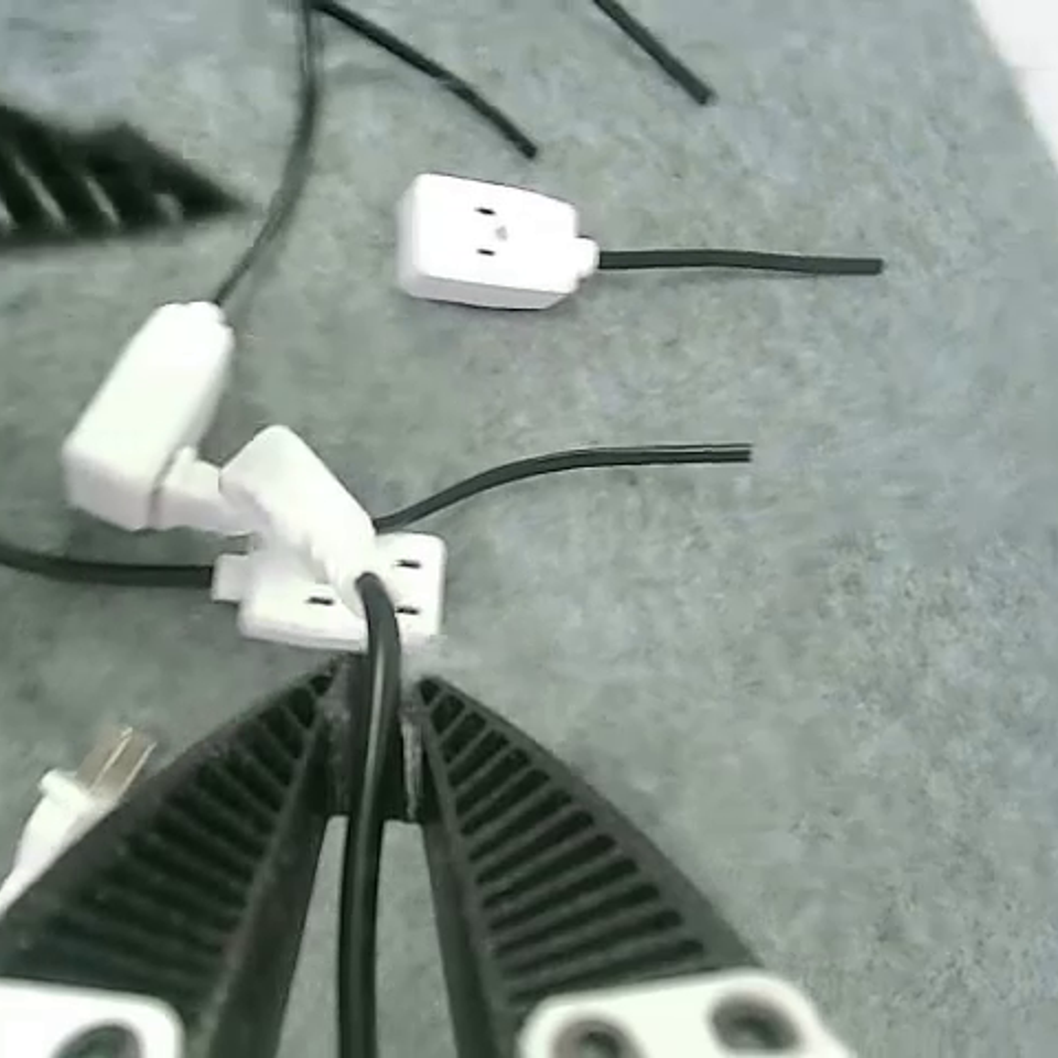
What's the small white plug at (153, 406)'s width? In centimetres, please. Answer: Approximately 2.4 centimetres.
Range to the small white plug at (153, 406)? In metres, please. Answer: About 0.227 metres.
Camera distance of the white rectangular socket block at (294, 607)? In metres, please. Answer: 0.243 metres, roughly.
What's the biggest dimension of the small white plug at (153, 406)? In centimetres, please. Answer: I make the small white plug at (153, 406) about 5.7 centimetres.
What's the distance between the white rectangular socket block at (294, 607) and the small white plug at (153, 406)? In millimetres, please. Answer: 58 millimetres
